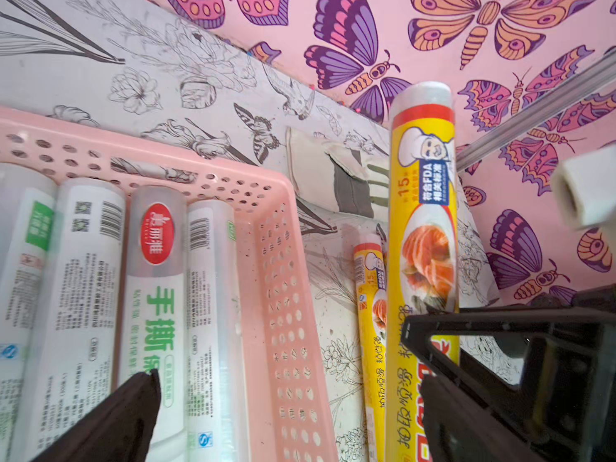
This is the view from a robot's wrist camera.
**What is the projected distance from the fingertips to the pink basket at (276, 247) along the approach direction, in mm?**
195 mm

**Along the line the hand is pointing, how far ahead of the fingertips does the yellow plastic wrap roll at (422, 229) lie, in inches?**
3.1 in

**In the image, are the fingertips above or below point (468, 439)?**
Above

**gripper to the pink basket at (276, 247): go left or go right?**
Left

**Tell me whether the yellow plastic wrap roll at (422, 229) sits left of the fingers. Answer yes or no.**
No

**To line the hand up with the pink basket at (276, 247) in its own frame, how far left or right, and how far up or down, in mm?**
Left 15 mm, down 59 mm

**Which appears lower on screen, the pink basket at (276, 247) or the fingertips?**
The fingertips

